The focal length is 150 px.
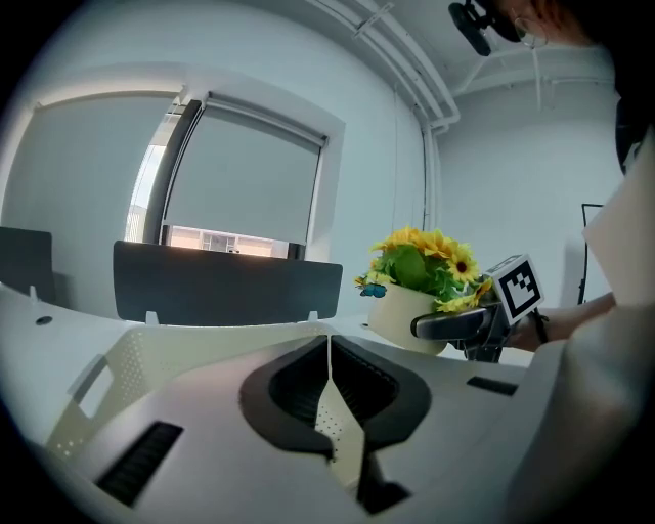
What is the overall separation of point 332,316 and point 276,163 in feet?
2.643

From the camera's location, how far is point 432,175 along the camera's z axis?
49.68 inches

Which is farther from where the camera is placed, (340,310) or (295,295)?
(340,310)

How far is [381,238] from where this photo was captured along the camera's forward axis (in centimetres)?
93.6

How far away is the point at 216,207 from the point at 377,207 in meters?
0.857

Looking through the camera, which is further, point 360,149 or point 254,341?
point 360,149

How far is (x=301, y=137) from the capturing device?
75.2cm

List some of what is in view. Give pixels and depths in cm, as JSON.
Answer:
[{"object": "roller blind", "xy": [246, 174], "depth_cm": 63.1}]

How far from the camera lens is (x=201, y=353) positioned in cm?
19.2

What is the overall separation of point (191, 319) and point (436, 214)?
1909mm

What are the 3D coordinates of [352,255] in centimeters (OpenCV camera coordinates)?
(13.8, -3.4, 80.0)

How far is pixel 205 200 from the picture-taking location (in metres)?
0.549

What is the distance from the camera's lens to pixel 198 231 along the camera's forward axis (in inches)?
24.03

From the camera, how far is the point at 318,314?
2.011 ft

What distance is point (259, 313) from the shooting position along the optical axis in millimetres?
481

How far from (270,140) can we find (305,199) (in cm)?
37.1

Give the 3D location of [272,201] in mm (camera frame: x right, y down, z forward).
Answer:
(-267, -306, 725)
